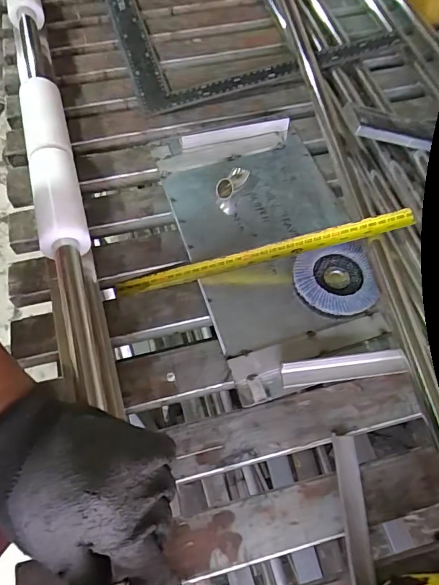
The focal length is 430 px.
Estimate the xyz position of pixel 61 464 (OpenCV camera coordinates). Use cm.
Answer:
(-9.8, 10.6, 26.6)

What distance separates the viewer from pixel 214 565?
35.3 centimetres

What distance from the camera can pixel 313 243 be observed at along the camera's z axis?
0.460 m

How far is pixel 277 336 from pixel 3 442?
10.55 inches

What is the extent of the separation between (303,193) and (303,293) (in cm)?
14.5

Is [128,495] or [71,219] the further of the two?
[71,219]

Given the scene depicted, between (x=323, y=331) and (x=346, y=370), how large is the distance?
0.148 ft

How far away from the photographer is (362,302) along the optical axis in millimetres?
452

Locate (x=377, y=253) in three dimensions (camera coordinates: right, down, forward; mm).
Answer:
(178, -44, 484)

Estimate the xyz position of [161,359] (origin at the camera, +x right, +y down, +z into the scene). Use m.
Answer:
(-0.060, 0.069, 0.441)

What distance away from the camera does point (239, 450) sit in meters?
0.395

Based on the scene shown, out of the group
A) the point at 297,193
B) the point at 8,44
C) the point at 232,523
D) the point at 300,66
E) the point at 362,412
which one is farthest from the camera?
the point at 8,44

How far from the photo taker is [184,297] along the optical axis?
0.474 meters

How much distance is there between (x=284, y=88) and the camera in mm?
622

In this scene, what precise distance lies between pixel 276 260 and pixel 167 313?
132 millimetres

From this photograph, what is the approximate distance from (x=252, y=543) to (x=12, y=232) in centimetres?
42.3

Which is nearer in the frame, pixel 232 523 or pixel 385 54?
pixel 232 523

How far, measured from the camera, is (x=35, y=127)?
0.503 m

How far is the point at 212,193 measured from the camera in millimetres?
532

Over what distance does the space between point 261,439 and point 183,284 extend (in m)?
0.185

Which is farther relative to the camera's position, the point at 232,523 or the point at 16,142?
the point at 16,142

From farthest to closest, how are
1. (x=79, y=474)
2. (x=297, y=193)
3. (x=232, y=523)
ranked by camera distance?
(x=297, y=193) > (x=232, y=523) > (x=79, y=474)

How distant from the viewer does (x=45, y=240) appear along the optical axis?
431 millimetres
